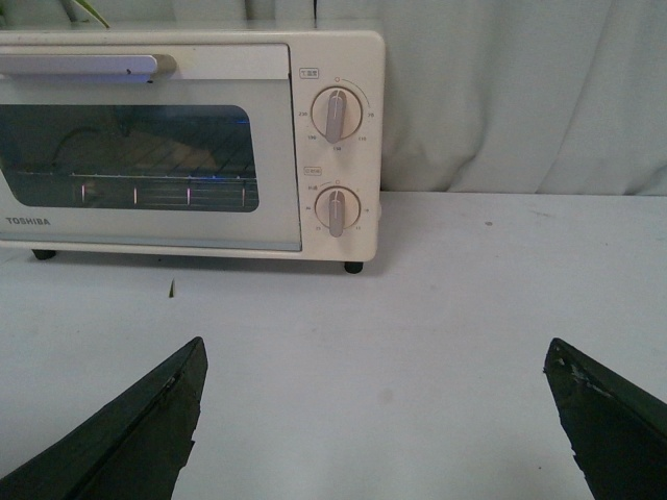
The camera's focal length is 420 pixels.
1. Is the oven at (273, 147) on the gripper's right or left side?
Left for the oven at (273, 147).
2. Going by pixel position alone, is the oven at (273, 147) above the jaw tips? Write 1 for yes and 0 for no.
1.
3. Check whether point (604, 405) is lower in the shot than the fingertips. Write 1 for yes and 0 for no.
1.
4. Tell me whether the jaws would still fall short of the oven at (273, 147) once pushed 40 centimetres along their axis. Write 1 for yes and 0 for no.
0
